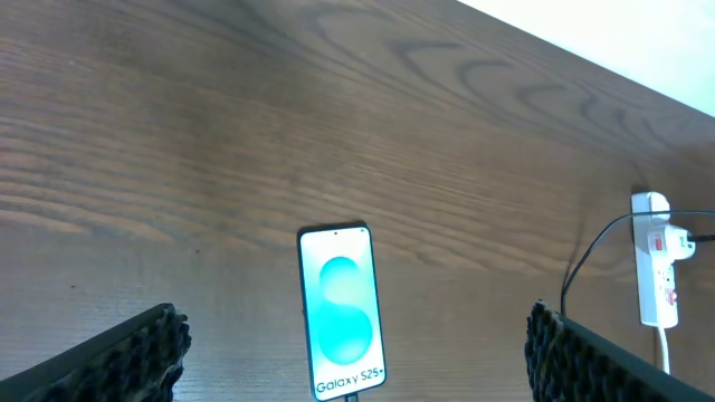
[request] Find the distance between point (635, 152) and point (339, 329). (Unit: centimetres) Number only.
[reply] 58.7
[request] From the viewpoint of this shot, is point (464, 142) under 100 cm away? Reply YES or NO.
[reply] YES.
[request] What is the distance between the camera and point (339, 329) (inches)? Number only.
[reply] 13.5
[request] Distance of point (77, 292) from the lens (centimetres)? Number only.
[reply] 27.2
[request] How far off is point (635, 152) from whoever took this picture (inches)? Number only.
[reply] 23.9
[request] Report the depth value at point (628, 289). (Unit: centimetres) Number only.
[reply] 54.6
